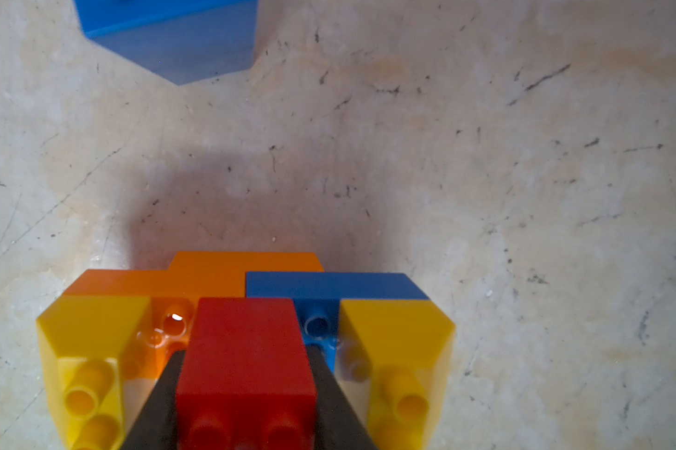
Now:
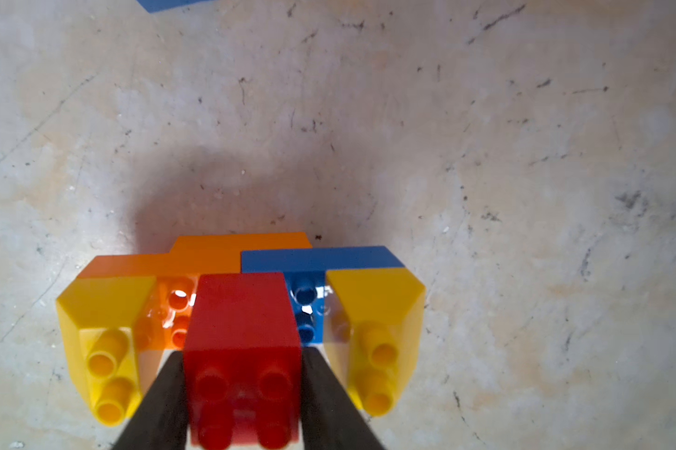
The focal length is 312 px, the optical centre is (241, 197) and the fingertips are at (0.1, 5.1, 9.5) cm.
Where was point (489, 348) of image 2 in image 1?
[538, 416]
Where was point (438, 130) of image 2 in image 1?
[479, 192]
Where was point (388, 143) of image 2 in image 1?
[427, 207]
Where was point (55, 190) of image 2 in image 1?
[80, 261]
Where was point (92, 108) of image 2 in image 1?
[119, 179]
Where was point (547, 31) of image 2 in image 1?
[594, 90]
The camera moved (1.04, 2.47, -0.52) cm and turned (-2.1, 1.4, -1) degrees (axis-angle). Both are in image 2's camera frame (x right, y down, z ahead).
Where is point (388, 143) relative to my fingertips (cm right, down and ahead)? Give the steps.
Same point in image 1: (427, 207)
Lens distortion: small, but non-square pixels can throw off triangulation
Depth by eye ≈ 15.0 cm
Right of the camera ≈ 7.1 cm
Down from the camera ≈ -2.4 cm
From the fingertips = (right, down, depth) - fingertips = (7.1, -2.4, 15.0) - (0.1, 5.1, 9.5) = (7.0, -7.5, 5.5) cm
Would the fingertips close on that exact spot? no
